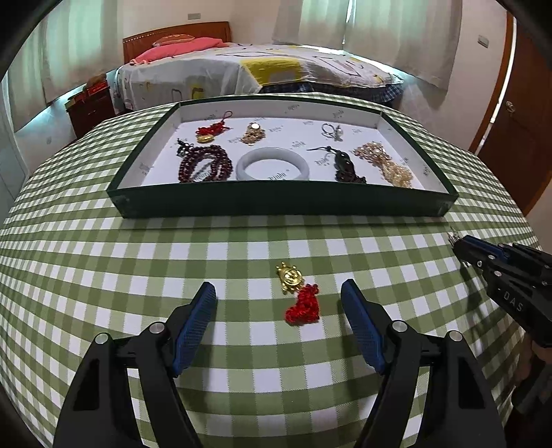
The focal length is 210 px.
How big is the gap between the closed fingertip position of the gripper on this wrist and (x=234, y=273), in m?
0.030

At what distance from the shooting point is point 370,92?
0.925m

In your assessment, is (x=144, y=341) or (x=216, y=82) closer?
(x=144, y=341)

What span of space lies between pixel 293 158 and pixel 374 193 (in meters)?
0.094

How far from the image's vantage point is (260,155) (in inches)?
8.37

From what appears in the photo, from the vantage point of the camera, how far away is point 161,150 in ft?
0.731

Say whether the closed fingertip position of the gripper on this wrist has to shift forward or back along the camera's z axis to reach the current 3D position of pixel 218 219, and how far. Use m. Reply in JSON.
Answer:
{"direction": "forward", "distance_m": 0.033}

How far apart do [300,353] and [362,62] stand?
169.3 centimetres

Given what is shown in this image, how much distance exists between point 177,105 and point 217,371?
332 mm

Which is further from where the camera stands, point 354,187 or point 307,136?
point 307,136

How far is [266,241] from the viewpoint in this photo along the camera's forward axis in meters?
0.154

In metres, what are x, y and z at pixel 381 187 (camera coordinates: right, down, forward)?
(0.078, -0.033, 0.147)

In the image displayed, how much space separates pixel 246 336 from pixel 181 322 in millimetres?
45

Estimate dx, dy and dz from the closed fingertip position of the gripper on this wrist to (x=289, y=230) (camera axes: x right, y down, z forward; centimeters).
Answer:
(0.8, -3.5, 3.1)

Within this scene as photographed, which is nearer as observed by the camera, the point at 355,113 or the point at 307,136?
the point at 307,136

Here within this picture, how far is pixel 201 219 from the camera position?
0.162 meters

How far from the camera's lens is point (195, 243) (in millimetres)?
148

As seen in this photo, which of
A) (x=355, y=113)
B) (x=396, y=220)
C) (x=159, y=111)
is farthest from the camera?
(x=159, y=111)

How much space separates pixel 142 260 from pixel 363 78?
1201 mm

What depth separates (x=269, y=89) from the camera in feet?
1.684

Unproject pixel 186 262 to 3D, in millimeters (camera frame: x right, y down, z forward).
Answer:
(-65, 22, 137)

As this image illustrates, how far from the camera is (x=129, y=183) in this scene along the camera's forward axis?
0.527ft

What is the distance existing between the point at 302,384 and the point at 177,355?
0.071 metres

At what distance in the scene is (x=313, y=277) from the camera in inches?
5.43

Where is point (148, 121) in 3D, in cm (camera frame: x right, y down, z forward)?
(-24.0, -20.1, 29.5)

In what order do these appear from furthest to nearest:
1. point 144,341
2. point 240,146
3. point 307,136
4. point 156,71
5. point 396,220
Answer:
point 156,71 → point 307,136 → point 240,146 → point 396,220 → point 144,341

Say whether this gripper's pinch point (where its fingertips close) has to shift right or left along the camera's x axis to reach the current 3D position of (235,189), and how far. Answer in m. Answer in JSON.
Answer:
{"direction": "left", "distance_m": 0.030}
